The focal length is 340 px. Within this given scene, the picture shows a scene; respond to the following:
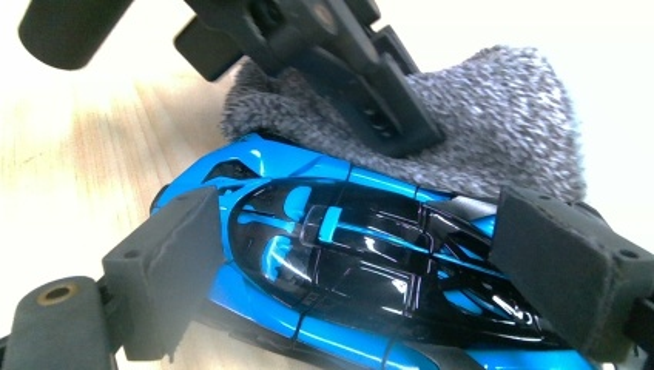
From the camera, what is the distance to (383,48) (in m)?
0.12

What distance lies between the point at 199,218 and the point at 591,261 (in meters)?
0.08

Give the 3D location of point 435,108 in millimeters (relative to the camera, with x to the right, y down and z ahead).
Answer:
(37, -26, 115)

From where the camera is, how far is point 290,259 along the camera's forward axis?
0.318 ft

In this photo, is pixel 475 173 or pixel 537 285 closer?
pixel 537 285

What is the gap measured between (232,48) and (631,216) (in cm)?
17.7

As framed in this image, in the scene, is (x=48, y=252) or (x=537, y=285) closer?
(x=537, y=285)

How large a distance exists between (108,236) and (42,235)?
0.02 metres

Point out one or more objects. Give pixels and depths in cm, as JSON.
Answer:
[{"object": "cloth", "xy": [500, 108], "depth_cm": 10.7}]

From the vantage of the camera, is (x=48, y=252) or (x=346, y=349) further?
(x=48, y=252)

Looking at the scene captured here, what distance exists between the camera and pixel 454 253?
0.313 ft

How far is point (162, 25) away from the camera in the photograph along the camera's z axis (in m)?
0.20

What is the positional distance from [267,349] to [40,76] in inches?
6.99

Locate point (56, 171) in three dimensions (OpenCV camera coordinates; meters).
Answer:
(-0.112, -0.005, 0.138)

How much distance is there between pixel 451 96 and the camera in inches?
4.42

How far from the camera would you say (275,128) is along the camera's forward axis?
126 millimetres

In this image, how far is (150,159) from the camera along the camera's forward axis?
14.5cm

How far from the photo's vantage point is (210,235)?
80mm
